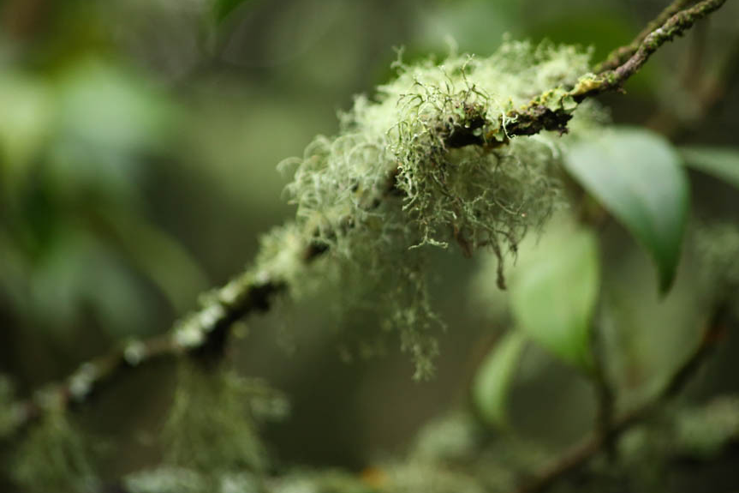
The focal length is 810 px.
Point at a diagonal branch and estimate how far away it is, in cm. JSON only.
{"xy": [267, 289], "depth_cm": 28.0}
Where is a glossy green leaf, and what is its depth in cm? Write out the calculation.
Location: (638, 189)
Opposite edges: (601, 134), (679, 259)
Span in pixels = √((679 − 601)² + (259 − 134)²) = 147 px
True span ≈ 5.2 cm
Depth = focal length × true span / span in pixels = 810 × 5.2 / 147 = 28.7 cm
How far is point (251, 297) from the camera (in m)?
0.28
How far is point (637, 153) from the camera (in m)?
0.30
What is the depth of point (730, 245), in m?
0.35
